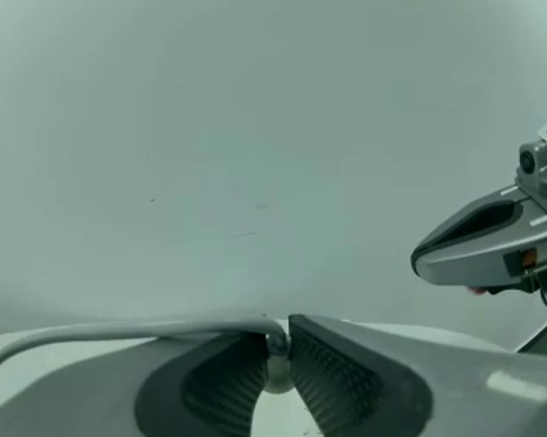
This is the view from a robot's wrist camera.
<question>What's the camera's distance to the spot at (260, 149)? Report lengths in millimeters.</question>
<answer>388 mm.</answer>
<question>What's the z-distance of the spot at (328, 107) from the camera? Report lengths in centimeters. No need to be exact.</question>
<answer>38 cm.</answer>
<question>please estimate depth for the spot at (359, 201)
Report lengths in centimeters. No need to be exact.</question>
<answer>43 cm.</answer>
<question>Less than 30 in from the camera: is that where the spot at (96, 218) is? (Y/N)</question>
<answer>Y.</answer>
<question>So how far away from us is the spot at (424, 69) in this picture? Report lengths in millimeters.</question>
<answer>379 mm.</answer>
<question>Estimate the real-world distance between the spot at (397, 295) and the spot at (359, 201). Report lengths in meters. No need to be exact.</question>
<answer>0.25 m.</answer>
